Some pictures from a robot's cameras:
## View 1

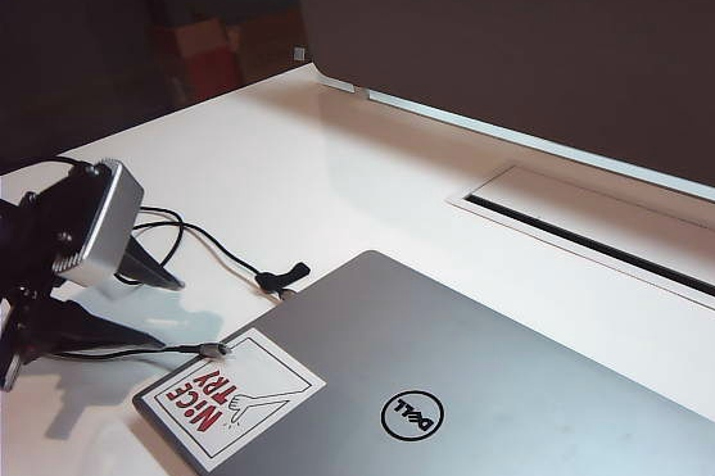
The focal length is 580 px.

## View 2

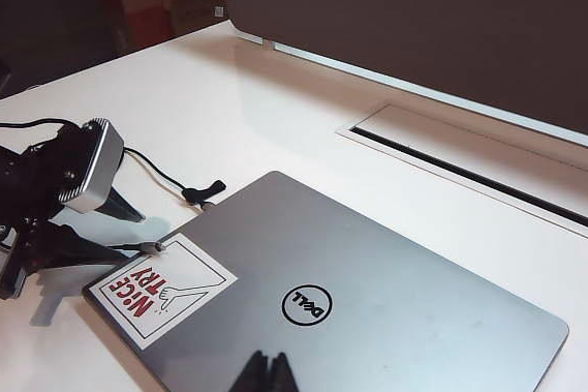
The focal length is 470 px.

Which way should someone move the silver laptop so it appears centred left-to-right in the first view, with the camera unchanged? left
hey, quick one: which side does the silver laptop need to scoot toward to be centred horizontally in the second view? left
